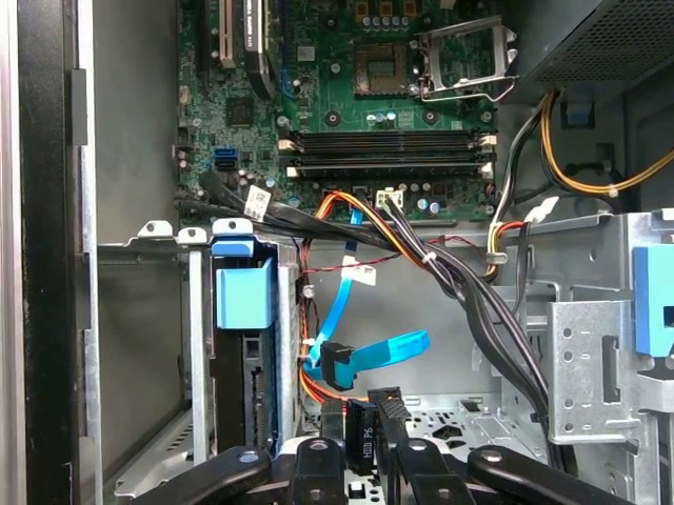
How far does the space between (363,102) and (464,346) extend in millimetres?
210

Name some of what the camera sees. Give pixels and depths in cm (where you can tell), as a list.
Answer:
- disk [253, 396]: 18.7 cm
- black cable connector [359, 425]
- blue flat data cable [363, 354]

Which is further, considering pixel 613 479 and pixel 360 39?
pixel 360 39

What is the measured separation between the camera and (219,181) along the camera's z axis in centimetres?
26.6

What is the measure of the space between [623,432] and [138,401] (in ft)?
0.823

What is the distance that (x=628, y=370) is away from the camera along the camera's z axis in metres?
0.176

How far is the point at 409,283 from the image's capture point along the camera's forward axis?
0.338 metres

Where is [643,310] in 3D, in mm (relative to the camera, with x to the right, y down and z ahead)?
(127, 22, 170)

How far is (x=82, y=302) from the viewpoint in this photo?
17.1 centimetres

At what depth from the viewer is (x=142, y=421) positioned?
251mm

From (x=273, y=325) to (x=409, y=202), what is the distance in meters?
0.167

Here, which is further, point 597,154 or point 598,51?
point 597,154

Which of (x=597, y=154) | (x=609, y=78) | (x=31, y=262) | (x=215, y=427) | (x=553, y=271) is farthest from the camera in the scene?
(x=597, y=154)

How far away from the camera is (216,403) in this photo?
0.186 meters

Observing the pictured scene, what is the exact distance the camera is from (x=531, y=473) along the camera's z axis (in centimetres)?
9.8

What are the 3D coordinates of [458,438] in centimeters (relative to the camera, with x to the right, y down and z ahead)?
(8.4, 12.2, 28.0)

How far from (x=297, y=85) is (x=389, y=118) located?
0.073 m

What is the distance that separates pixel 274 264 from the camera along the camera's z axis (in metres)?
0.195
